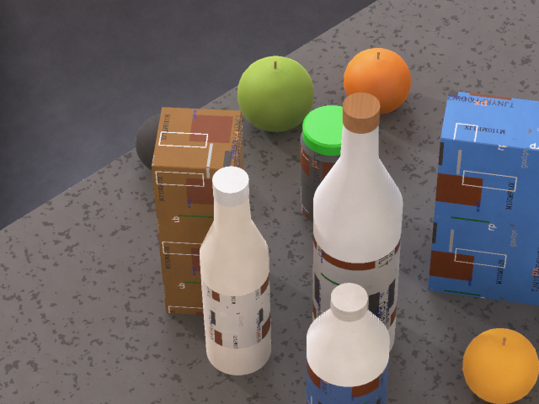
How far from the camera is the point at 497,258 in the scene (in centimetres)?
157.6

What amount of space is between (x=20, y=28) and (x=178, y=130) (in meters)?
1.75

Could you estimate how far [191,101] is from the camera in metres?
3.04

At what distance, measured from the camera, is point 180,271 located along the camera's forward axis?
156.8 centimetres

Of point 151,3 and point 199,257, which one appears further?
point 151,3

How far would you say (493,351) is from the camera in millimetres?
1505

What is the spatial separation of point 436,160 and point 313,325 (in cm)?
36.9

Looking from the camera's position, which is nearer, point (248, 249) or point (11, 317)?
point (248, 249)

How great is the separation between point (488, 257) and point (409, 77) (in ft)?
0.87

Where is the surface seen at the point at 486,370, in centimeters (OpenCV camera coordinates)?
(19.0, 14.8, 150.2)

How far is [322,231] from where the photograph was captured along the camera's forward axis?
145.2cm

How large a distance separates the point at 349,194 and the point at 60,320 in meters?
0.35

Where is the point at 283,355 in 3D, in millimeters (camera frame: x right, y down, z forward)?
(13, 142, 1581)

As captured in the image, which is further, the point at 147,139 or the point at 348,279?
the point at 147,139

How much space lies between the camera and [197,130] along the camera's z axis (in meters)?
1.49

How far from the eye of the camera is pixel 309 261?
1.66m

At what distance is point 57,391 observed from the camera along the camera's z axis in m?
1.56
